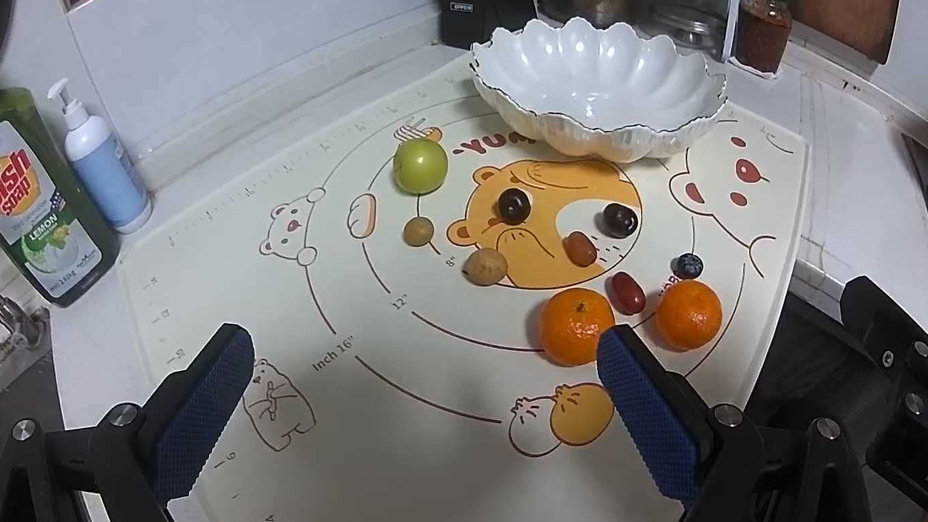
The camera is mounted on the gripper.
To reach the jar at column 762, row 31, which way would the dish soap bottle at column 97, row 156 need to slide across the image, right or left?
right
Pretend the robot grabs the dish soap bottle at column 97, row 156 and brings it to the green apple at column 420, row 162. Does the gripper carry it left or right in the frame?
right
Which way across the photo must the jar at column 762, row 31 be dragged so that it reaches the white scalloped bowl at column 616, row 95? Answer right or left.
left
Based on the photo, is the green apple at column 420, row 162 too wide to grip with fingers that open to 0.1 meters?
no
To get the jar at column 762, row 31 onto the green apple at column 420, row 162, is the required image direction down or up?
down
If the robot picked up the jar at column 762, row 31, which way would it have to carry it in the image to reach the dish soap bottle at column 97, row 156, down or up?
down
